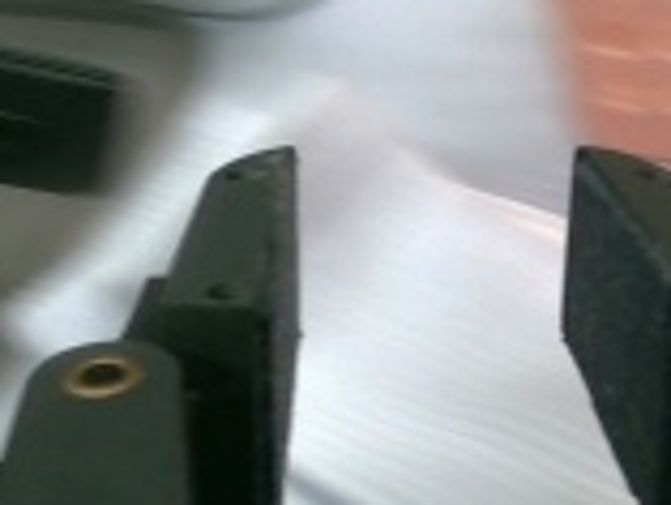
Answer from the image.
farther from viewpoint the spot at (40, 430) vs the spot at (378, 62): The spot at (378, 62)
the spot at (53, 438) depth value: 6 cm
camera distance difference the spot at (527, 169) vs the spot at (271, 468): 14 cm
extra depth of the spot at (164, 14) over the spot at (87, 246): 6 cm
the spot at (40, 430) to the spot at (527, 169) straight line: 17 cm
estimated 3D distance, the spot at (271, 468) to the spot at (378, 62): 20 cm
